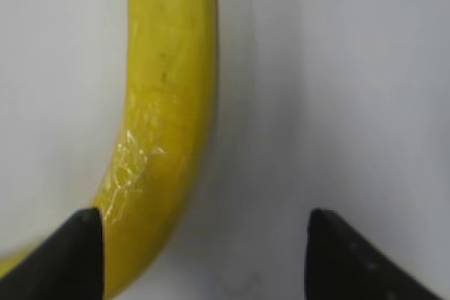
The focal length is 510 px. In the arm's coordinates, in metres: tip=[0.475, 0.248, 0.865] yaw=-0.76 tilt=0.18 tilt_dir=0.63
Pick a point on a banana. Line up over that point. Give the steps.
Banana: at (149, 179)
Where the gripper would land: (193, 163)
Error right in the image ≈ -0.017 m
Error up in the image ≈ -0.007 m
Image right, in the arm's axes = (cos(yaw), sin(yaw)) = (cos(-0.76), sin(-0.76)) = (0.725, -0.689)
Image up, in the arm's axes = (-sin(yaw), cos(yaw)) = (0.689, 0.725)
Move = error right × image right + error up × image up = -0.017 × (0.725, -0.689) + (-0.007) × (0.689, 0.725) = (-0.017, 0.007) m
Target = tip + move = (0.475, 0.248) + (-0.017, 0.007) = (0.458, 0.255) m
Distance to move = √((-0.017)² + 0.007²) = 0.018 m
Lined up to begin with (within 0.02 m)? 0.018 < 0.02, so yes
